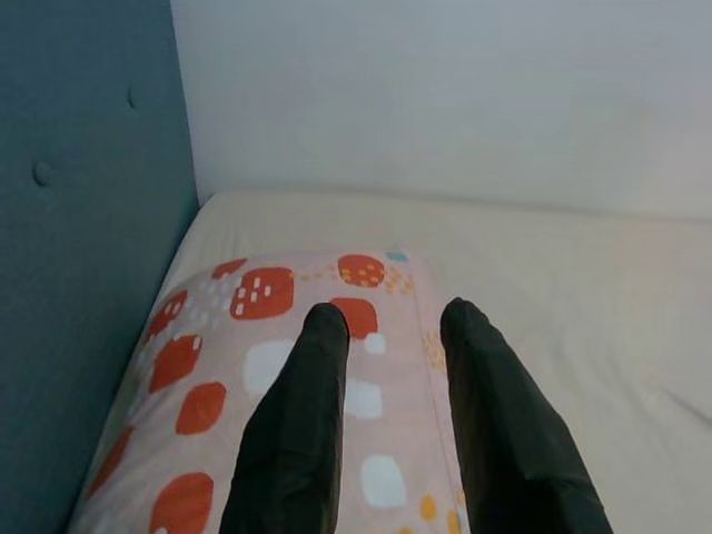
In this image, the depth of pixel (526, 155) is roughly 87.4 cm.
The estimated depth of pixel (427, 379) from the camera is 40.3 cm.
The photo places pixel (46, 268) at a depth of 37.4 cm.
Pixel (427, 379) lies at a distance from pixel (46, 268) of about 33.7 cm.
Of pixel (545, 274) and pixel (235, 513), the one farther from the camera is pixel (545, 274).
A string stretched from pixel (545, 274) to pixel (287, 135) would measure 51.9 cm.
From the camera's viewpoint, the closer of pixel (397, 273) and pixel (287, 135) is pixel (397, 273).
